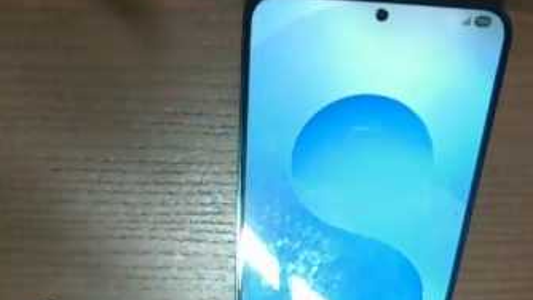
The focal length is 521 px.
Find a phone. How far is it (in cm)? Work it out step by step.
Location: (364, 171)
Opposite edges: (240, 199), (469, 213)
Span in pixels = √((469 - 240)² + (213 - 199)²) = 229 px
Actual span ≈ 7.4 cm
Depth = focal length · actual span / span in pixels = 521 · 7.4 / 229 = 16.8 cm
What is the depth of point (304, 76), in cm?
14.7
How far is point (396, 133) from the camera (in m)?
0.15
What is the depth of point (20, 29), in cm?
14.5
